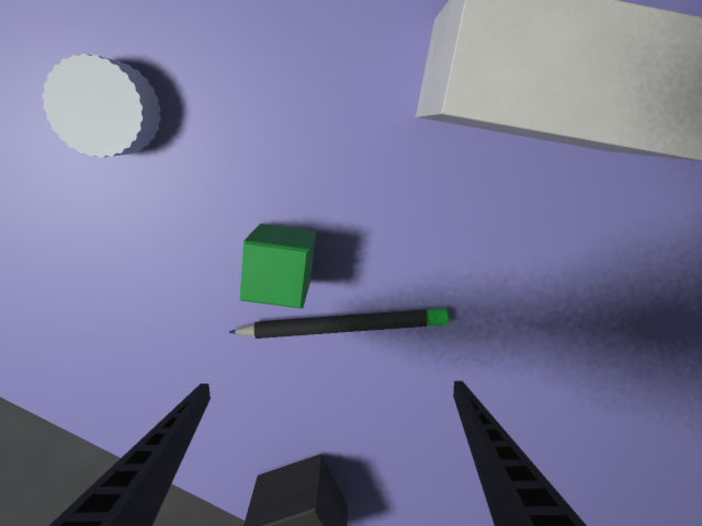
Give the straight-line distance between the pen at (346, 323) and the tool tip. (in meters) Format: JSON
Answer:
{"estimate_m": 0.073}
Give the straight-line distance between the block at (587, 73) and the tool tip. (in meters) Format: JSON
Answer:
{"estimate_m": 0.152}
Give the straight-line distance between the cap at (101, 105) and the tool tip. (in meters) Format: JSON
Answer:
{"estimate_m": 0.167}
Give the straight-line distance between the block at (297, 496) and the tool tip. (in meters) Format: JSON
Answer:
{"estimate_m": 0.118}
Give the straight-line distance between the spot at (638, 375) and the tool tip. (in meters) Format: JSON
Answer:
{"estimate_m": 0.207}
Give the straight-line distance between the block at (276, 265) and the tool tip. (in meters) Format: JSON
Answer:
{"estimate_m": 0.064}
